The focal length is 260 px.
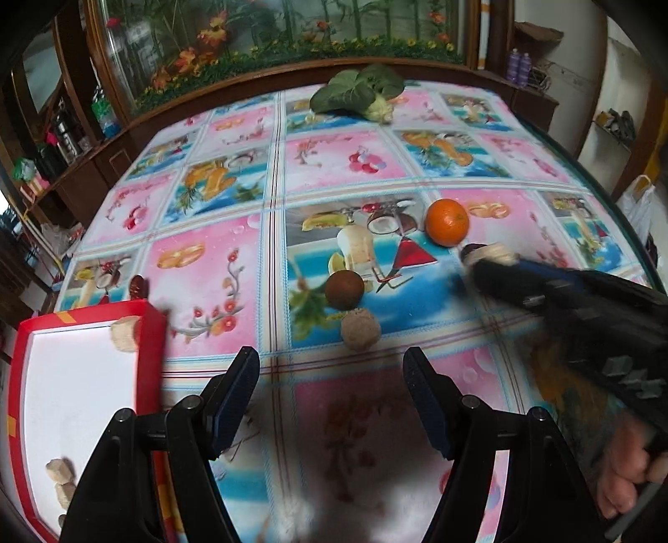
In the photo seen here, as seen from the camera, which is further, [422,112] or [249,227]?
[422,112]

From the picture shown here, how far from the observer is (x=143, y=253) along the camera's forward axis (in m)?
0.21

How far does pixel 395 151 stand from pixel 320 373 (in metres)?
0.26

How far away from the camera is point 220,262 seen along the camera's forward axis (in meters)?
0.20

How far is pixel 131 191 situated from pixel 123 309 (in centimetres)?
25.9

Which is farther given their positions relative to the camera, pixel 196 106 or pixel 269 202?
pixel 196 106

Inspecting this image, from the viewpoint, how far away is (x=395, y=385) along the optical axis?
0.444 feet

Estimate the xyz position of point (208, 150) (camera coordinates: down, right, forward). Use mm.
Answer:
(-201, -188, 323)

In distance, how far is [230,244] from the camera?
0.20m

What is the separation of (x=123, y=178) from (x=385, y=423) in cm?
50.4

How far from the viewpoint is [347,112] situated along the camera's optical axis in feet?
1.15

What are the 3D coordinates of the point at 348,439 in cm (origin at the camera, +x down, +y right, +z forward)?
(8.4, 1.0, 12.0)

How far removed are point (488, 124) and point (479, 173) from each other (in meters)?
0.21

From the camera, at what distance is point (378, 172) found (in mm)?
244

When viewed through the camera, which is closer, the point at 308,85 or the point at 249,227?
the point at 249,227

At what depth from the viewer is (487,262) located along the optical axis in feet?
0.35

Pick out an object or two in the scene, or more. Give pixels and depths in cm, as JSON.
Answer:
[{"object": "brown round fruit", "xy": [345, 290], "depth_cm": 14.8}, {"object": "patterned tablecloth", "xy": [209, 267], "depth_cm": 19.4}, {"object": "red tray", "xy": [151, 334], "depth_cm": 14.3}, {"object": "leafy green vegetable", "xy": [355, 93], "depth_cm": 29.2}, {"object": "chunk", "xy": [497, 252], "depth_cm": 11.4}]

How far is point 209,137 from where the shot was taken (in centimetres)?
35.2
